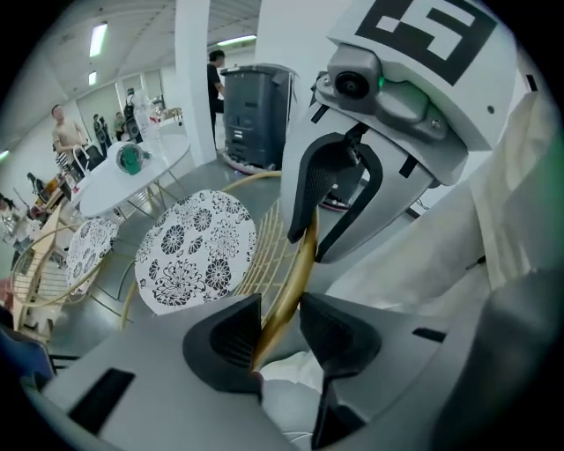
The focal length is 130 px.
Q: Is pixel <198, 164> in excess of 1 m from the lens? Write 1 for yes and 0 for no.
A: 1
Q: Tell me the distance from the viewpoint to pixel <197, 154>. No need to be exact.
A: 1.4 m
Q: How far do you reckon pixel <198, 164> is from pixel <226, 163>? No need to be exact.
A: 0.4 m
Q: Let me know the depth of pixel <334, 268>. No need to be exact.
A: 0.9 m
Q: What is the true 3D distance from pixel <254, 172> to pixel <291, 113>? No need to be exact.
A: 0.7 m
